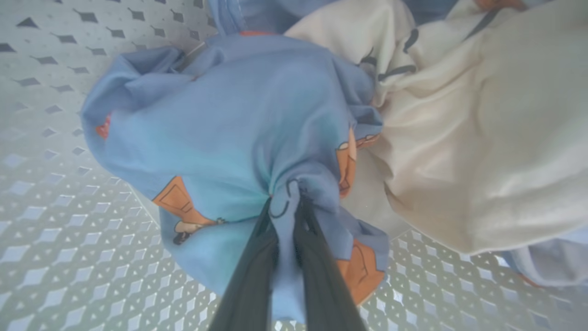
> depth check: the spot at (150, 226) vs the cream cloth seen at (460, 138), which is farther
spot at (150, 226)
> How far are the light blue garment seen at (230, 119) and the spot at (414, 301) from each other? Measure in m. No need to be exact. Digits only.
0.15
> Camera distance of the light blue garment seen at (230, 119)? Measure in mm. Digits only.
90
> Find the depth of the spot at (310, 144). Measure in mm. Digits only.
96
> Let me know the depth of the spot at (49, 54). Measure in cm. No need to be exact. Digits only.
8
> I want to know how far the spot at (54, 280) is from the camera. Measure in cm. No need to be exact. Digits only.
9
